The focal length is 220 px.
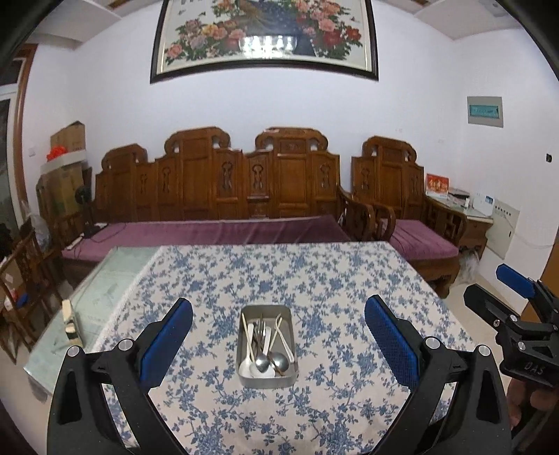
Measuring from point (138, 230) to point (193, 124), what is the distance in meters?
0.872

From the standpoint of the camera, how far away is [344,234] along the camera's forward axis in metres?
1.261

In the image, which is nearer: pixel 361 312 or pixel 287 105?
pixel 361 312

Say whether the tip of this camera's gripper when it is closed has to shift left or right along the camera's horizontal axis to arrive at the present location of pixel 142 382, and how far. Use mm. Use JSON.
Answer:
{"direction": "left", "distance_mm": 49}

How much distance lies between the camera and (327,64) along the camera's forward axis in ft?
3.873

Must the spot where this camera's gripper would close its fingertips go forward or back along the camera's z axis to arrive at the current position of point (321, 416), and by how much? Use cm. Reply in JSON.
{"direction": "forward", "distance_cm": 16.6}

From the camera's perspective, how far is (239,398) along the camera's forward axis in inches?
13.15

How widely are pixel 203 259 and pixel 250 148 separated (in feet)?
3.193

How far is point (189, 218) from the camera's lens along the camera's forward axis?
148.8cm

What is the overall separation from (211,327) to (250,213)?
3.539 feet

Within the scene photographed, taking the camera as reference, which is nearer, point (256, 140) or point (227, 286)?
point (227, 286)

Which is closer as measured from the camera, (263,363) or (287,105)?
(263,363)

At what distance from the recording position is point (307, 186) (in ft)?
4.895

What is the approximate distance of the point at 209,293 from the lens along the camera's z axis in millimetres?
629

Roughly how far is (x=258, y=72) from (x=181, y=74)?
598mm

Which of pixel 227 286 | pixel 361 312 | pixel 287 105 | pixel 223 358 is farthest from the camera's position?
pixel 287 105

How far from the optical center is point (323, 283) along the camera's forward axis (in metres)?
0.681

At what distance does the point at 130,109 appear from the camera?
121.7 centimetres

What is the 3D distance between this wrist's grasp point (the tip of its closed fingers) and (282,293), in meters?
0.523

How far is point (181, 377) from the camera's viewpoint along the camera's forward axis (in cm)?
36.0

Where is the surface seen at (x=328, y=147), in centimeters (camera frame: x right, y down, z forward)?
(36.7, -66.8, 146.1)

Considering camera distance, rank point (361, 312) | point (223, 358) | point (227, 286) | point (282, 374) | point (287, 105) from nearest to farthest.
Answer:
point (282, 374) → point (223, 358) → point (361, 312) → point (227, 286) → point (287, 105)

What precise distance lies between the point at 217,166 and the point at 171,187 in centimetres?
39.2

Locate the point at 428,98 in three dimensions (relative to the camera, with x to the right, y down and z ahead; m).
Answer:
(1.335, -1.247, 1.258)

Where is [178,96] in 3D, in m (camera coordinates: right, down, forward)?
(-0.765, -1.066, 1.235)

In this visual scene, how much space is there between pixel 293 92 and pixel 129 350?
5.400 ft

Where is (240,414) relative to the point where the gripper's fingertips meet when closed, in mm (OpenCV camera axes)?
(-72, 297, 169)
